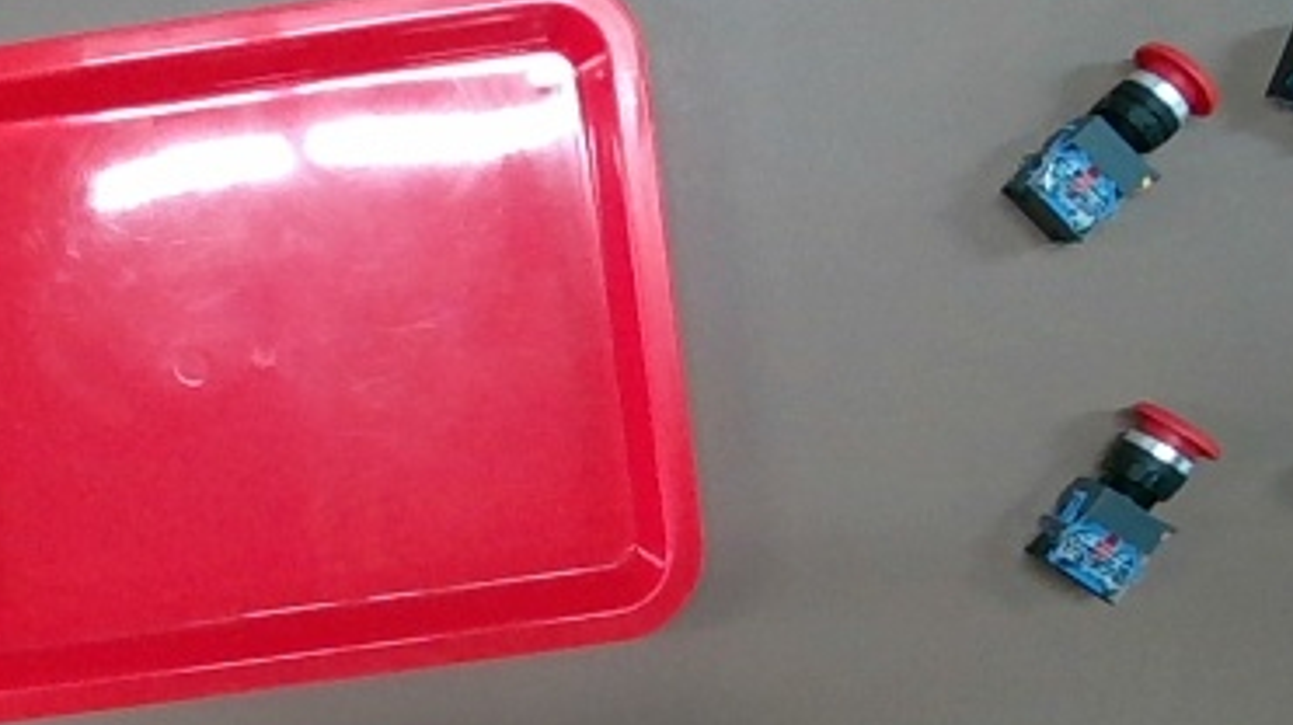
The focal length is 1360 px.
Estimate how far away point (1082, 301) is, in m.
0.557
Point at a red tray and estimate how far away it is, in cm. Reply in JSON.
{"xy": [256, 329], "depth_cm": 55.4}
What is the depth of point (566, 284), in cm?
55.2
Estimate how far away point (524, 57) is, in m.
0.541
